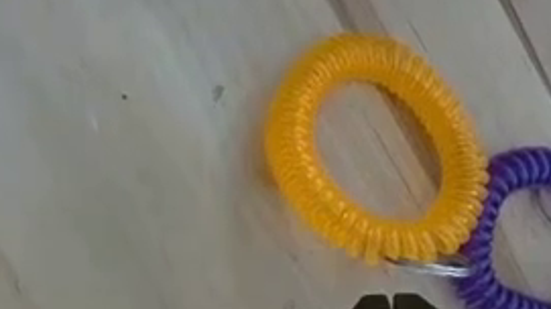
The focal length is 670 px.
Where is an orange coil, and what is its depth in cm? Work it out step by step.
Position in the image: (352, 57)
Opposite edges: (291, 69), (464, 241)
Span in pixels = sqrt((464 - 291)^2 + (241 - 69)^2) = 244 px
Physical span: about 5.4 cm
Depth = focal length * physical span / span in pixels = 670 * 5.4 / 244 = 14.8 cm
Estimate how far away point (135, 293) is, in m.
0.137
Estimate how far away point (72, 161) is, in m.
0.134
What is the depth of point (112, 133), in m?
0.137
